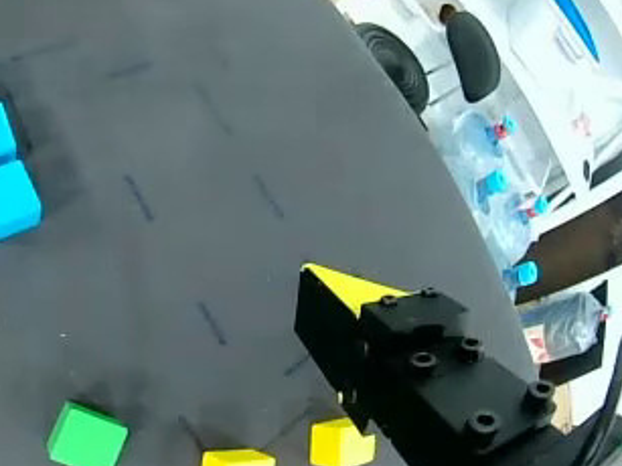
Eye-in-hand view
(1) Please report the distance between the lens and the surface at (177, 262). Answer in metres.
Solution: 0.249
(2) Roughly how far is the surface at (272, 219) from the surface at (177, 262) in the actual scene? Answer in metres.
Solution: 0.075
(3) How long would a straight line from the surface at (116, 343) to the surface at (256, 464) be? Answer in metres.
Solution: 0.105
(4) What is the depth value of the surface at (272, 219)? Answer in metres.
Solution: 0.296
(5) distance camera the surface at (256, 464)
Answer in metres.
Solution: 0.213
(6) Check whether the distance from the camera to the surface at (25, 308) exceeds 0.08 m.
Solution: Yes
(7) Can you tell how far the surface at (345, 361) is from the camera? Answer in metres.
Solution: 0.090
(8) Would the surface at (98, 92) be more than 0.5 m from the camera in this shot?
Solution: No
